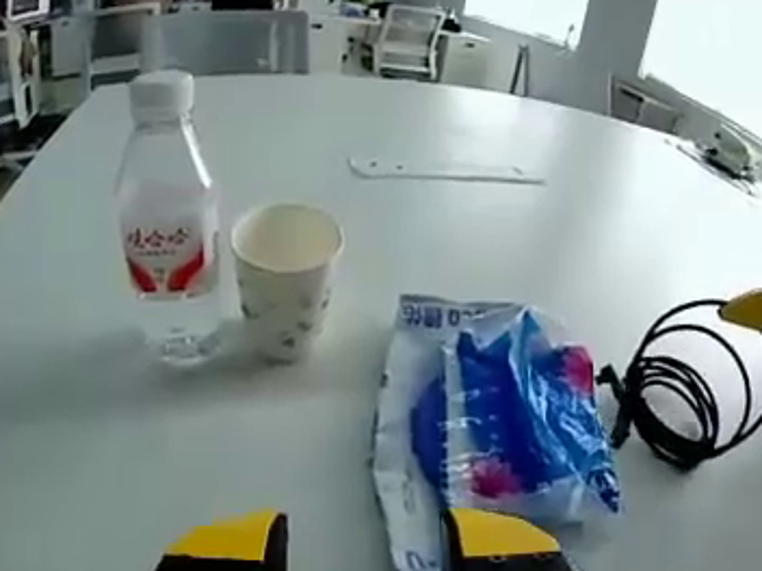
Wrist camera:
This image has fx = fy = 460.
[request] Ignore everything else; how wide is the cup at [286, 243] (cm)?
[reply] 5.2
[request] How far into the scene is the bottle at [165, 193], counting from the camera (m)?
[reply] 0.202
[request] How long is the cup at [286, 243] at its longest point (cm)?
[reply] 9.5
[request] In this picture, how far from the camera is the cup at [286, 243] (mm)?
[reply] 292
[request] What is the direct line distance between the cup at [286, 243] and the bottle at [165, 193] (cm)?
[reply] 10.2
